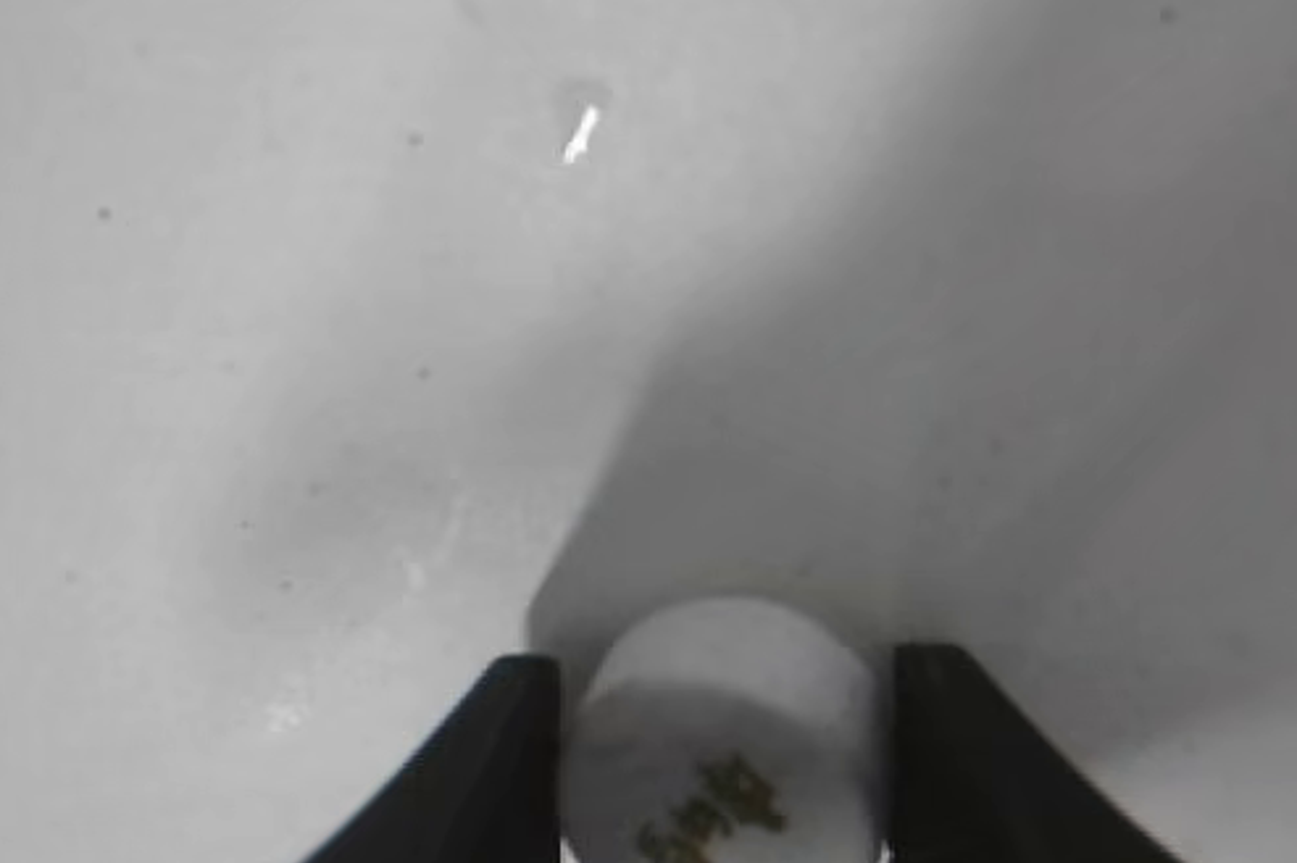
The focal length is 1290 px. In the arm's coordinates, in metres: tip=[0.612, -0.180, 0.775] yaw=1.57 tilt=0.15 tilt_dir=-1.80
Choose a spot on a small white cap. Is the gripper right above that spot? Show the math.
Small white cap: pixel (727, 806)
Spot straight below the gripper: (732, 744)
Gap right in the image: about 0.001 m
Gap up in the image: about 0.004 m
Image right, in the arm's axes = (cos(yaw), sin(yaw)) = (cos(1.57), sin(1.57)) = (0.001, 1.000)
Image up, in the arm's axes = (-sin(yaw), cos(yaw)) = (-1.000, 0.001)
Move = gap right * image right + gap up * image up = 0.001 * (0.001, 1.000) + 0.004 * (-1.000, 0.001) = (-0.004, 0.001) m
Target = tip + move = (0.612, -0.180) + (-0.004, 0.001) = (0.608, -0.179) m
Distance to move = sqrt((-0.004)^2 + 0.001^2) = 0.004 m
Lined up (within 0.02 m)? 0.004 < 0.02, so yes
